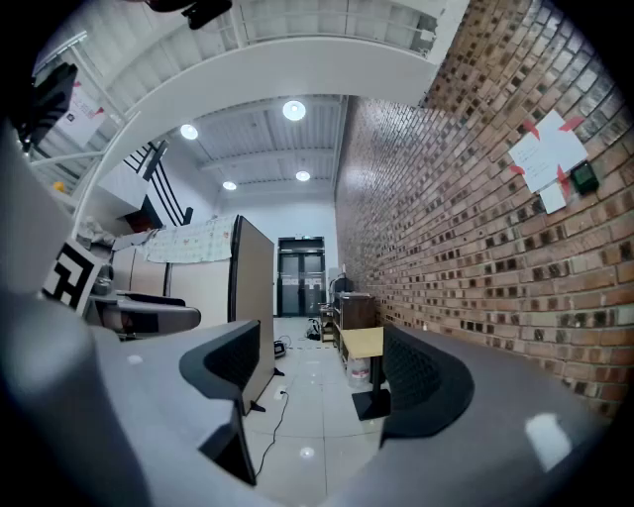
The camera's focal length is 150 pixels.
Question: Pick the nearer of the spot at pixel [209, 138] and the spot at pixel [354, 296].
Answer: the spot at pixel [354, 296]

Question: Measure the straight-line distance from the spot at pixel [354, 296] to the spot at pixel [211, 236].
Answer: ~1.70 meters

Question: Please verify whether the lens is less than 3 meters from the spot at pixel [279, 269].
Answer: no

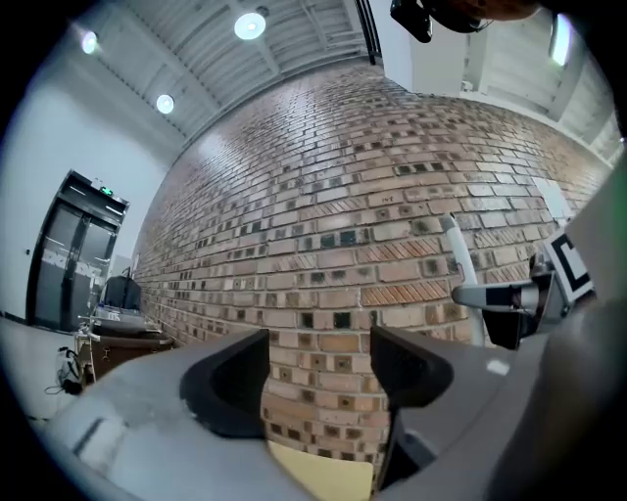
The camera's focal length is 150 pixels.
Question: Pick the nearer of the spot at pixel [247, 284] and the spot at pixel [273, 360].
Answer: the spot at pixel [273, 360]

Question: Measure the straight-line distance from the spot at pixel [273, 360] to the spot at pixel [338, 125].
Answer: ~1.09 meters

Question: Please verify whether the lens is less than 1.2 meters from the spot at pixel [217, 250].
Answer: yes

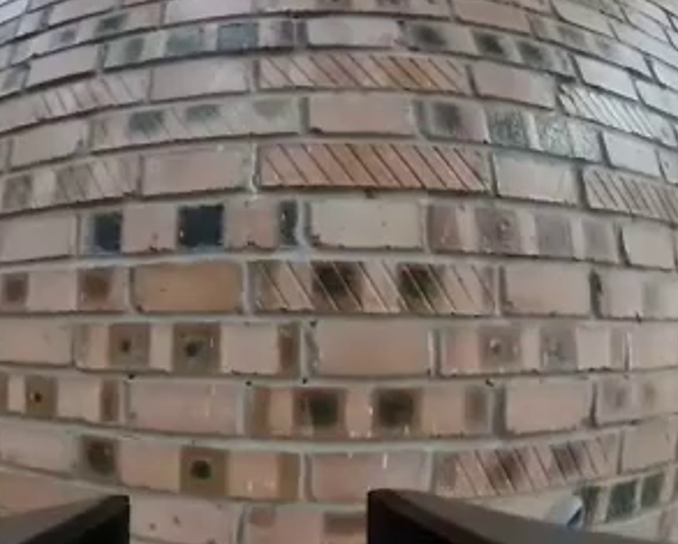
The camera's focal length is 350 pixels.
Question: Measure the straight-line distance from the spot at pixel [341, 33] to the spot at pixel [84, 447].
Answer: ~0.54 meters

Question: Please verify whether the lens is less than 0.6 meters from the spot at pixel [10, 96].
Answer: yes

